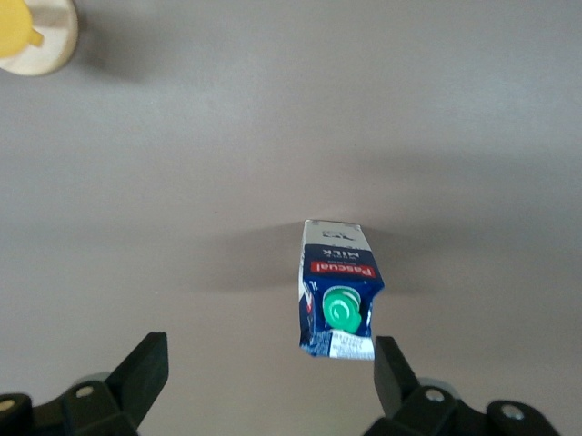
Give me the width of the green cap, please. (in cm) Leave out the unit.
2.8
The green cap — depth (cm)? Leave out the unit.
29.2
